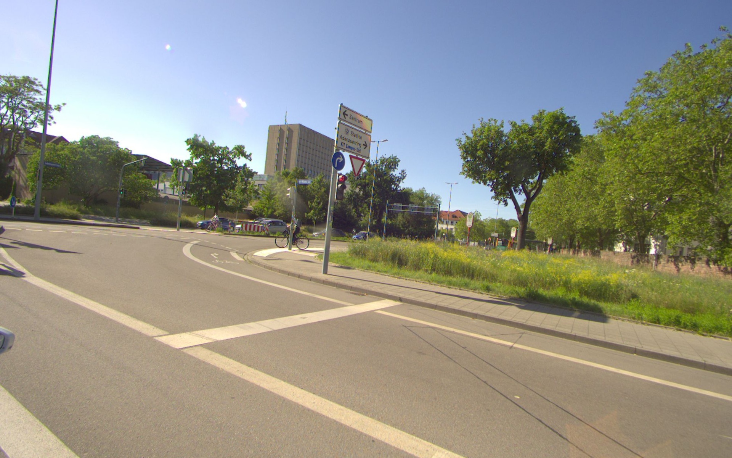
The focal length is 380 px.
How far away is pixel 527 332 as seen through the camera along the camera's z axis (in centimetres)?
788

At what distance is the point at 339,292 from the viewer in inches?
391

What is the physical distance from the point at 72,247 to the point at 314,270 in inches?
297

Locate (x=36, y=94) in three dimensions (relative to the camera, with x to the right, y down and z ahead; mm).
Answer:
(-47642, -19985, 54170)

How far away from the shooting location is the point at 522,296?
36.4 ft

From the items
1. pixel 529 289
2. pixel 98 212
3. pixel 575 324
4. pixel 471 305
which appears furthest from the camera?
pixel 98 212

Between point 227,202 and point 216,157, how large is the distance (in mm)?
14389

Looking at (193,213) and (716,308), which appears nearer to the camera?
(716,308)

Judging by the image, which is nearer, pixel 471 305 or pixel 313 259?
pixel 471 305

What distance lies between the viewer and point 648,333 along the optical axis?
843 cm

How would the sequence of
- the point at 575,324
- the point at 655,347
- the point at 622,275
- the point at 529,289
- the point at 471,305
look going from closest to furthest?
the point at 655,347 → the point at 575,324 → the point at 471,305 → the point at 529,289 → the point at 622,275

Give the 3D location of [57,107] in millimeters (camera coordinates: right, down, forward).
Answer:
(-45598, -18655, 55288)

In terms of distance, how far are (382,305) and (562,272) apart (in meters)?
6.90

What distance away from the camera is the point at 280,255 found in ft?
55.3

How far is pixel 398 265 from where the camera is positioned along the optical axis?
49.2 feet

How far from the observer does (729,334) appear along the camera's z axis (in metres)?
8.73

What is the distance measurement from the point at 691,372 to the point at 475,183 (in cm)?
2329

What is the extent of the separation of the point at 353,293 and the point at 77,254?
7.81 m

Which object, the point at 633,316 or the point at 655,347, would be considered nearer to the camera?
the point at 655,347

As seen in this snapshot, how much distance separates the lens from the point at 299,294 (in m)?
8.85

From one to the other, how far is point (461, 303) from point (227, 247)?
12132 mm

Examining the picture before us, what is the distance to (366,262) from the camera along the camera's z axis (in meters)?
15.4

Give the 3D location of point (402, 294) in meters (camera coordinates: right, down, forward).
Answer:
(0.92, 1.42, 10.09)
